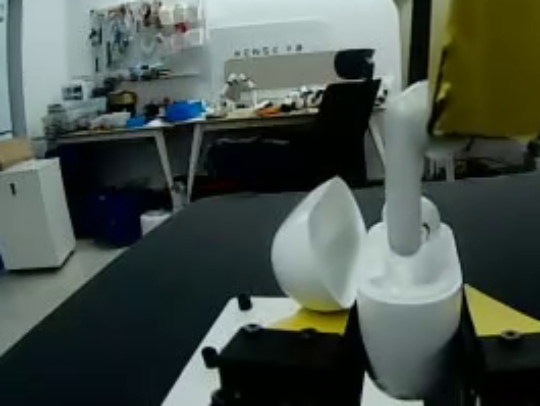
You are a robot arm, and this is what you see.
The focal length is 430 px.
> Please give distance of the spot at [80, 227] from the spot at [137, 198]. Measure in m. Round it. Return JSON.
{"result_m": 0.6}
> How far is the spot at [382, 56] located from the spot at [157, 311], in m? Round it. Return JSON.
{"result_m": 2.8}
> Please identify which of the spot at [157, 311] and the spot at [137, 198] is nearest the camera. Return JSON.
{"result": "spot at [157, 311]"}
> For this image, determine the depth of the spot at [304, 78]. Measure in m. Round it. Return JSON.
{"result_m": 3.0}
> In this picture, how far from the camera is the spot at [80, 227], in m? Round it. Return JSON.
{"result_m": 3.0}
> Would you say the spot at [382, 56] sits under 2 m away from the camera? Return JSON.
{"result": false}
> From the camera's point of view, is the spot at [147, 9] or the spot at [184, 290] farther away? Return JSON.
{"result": "spot at [147, 9]"}
